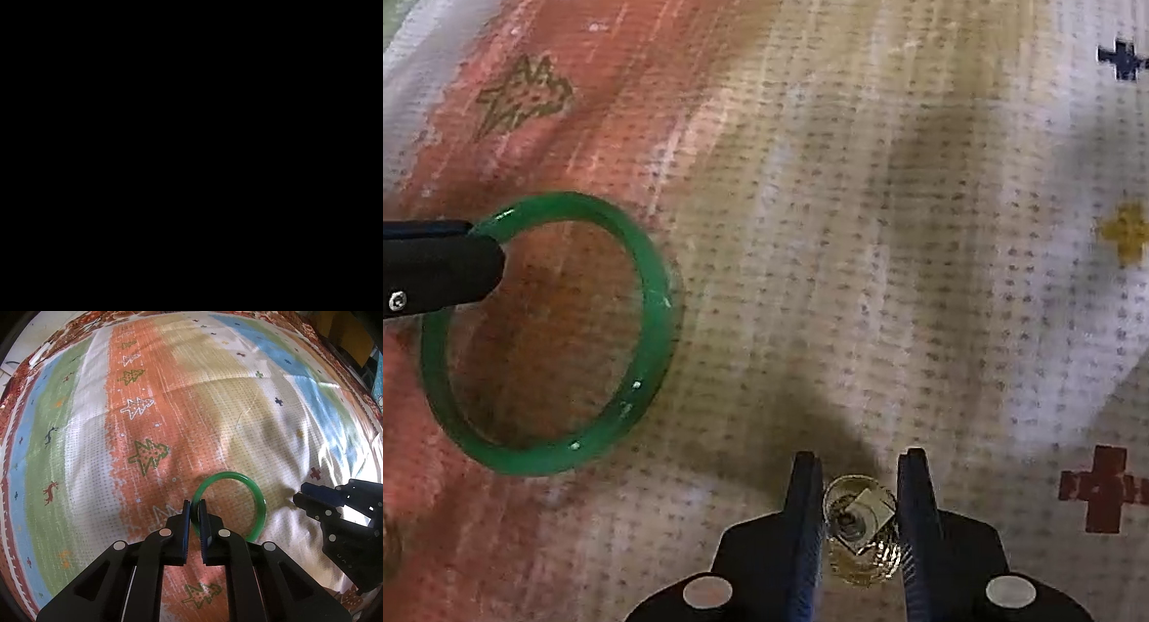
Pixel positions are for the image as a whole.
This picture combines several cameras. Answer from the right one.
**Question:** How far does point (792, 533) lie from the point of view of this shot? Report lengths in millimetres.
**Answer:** 93mm

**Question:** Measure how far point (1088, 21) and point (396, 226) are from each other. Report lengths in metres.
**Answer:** 0.198m

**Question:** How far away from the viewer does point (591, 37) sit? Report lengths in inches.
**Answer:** 7.9in

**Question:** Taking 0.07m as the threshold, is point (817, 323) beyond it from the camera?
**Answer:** yes

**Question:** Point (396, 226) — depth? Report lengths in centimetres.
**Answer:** 14.6cm

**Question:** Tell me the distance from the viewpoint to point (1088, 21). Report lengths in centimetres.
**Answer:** 14.9cm

